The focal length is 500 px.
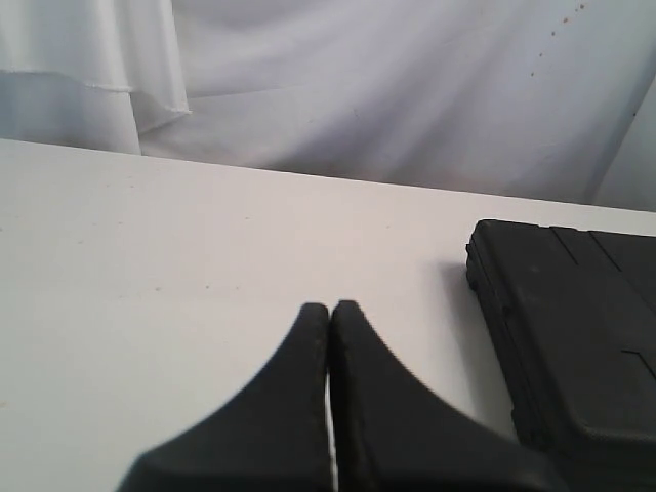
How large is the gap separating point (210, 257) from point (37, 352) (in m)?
0.17

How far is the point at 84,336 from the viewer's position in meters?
0.38

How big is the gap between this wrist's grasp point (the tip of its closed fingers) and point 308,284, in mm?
346

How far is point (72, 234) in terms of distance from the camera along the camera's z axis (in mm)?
503

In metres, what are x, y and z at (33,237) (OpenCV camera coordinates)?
(-0.284, 0.014, 0.494)

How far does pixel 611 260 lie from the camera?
454mm

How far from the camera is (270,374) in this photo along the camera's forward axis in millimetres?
82

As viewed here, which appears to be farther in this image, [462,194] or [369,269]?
[462,194]

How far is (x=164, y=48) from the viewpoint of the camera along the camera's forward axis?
28.77 inches

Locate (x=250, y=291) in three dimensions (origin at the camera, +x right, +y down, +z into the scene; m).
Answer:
(-0.067, 0.061, 0.448)

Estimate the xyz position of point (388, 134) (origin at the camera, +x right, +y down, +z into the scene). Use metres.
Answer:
(0.100, -0.141, 0.805)

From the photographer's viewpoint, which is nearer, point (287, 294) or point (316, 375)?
point (316, 375)

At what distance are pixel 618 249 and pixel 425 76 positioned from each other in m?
0.40

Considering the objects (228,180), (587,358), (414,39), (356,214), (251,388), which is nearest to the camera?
(251,388)

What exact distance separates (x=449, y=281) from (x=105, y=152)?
486mm

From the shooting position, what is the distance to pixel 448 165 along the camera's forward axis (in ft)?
2.75

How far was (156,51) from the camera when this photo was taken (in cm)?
73.4

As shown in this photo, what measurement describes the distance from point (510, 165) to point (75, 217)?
25.72 inches

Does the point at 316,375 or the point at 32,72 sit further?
the point at 32,72

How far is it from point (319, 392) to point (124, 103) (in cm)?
75.3

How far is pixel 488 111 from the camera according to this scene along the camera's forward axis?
2.600 feet

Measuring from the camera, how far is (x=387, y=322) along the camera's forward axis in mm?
427

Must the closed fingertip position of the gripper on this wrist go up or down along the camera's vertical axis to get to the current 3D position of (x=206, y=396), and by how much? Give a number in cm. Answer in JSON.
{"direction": "down", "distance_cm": 8.5}

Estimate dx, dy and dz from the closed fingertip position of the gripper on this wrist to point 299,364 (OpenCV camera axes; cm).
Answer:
(-0.6, -0.8, -3.4)

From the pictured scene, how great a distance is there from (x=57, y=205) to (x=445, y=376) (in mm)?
438

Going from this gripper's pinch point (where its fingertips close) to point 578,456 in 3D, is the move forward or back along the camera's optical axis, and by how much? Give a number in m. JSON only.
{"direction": "forward", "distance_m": 0.167}

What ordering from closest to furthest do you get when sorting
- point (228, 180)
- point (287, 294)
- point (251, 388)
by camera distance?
point (251, 388), point (287, 294), point (228, 180)
